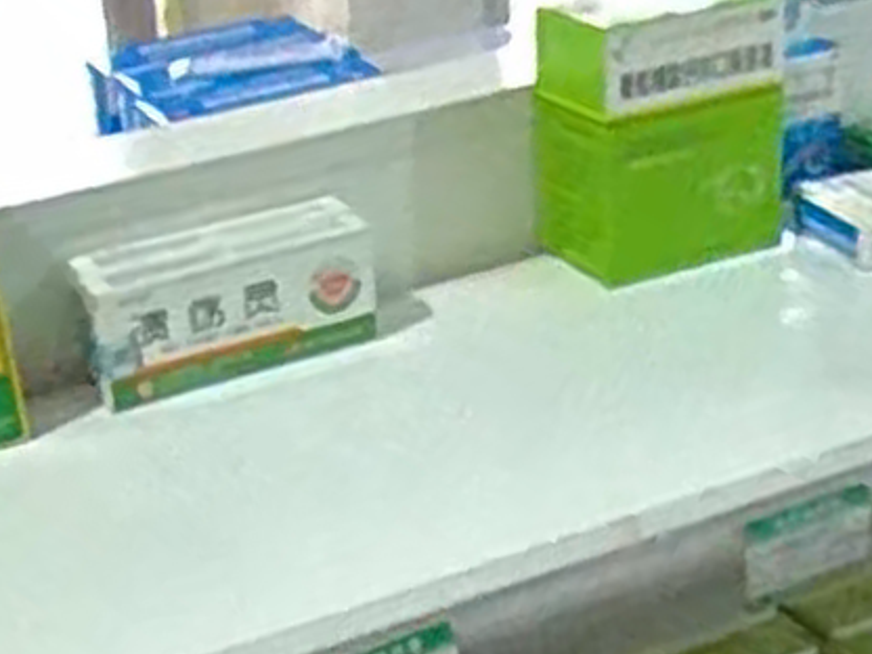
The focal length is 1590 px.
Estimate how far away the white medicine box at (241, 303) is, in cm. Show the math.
Edges: (88, 335), (374, 260)
Real span ≈ 14.2 cm
Span in pixels = √((374 − 88)² + (335 − 260)²) = 296 px
Depth = focal length × real span ÷ span in pixels = 1590 × 14.2 ÷ 296 = 76.3 cm
